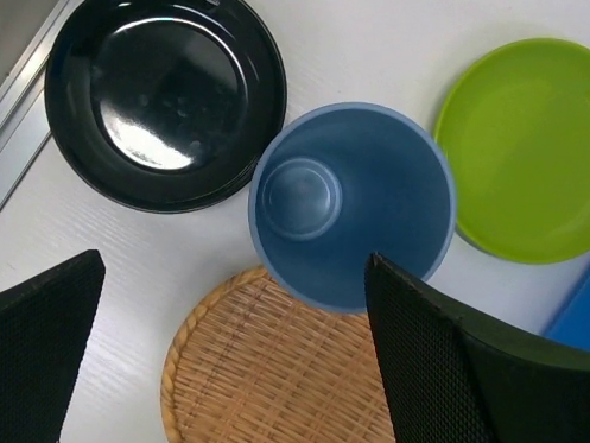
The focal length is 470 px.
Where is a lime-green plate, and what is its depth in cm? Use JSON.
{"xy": [532, 131], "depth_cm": 31.8}
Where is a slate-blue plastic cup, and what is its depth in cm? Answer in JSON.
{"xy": [353, 184], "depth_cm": 29.5}
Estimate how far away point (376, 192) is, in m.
0.262
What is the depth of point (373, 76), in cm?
31.3
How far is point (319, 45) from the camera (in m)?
0.310
